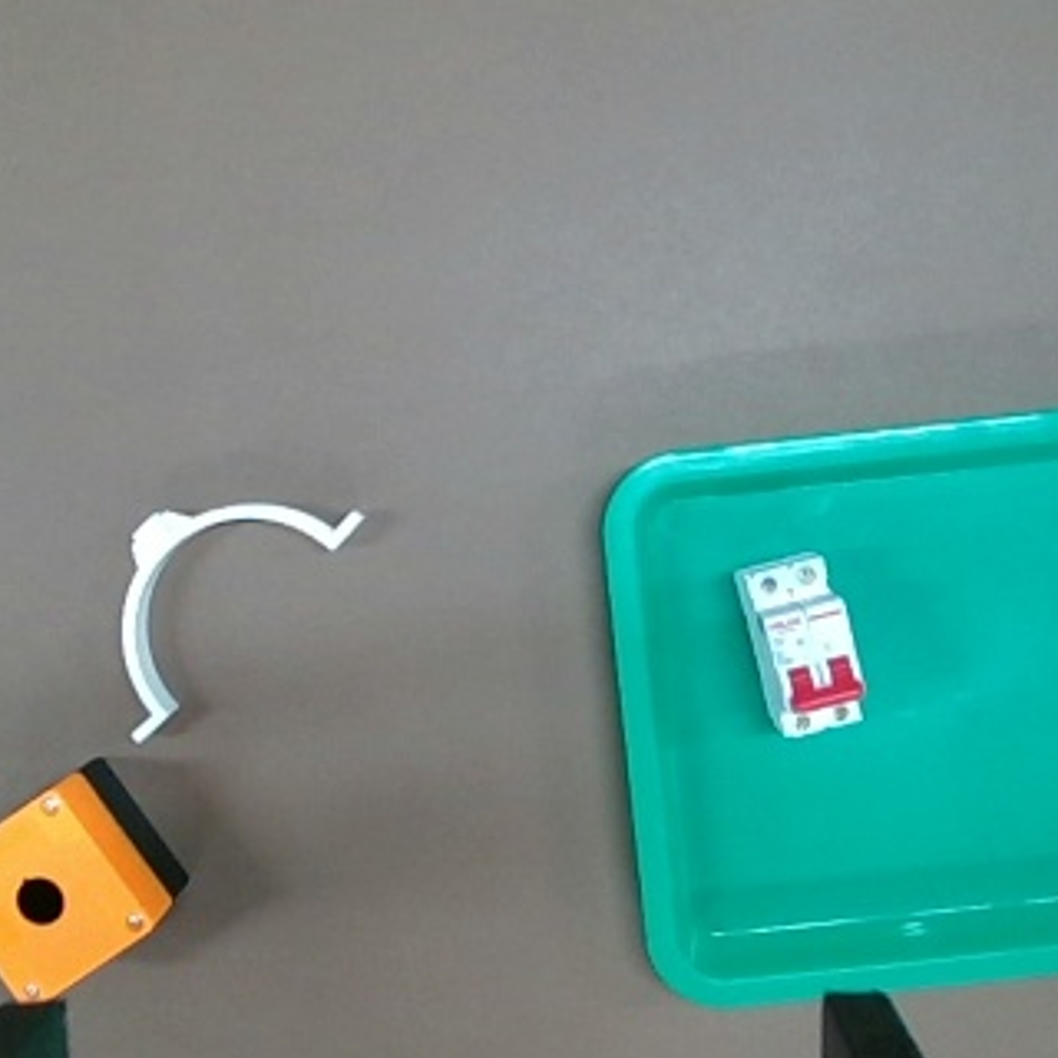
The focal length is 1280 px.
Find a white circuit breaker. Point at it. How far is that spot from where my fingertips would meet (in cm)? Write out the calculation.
Where the fingertips would meet: pixel (445, 1020), depth ≈ 16.4 cm
White circuit breaker: pixel (798, 616), depth ≈ 55.0 cm
Ahead = object depth - fingertip depth = 55.0 - 16.4 = 38.6 cm
Right of the fingertips ≈ 12.6 cm
Down from the fingertips ≈ -3.3 cm
Distance = √(ahead² + right² + down²) = √(38.6² + 12.6² + (-3.3)²) = 40.7 cm
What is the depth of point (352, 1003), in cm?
63.0
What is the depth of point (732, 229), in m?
0.596
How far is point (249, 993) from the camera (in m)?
0.631
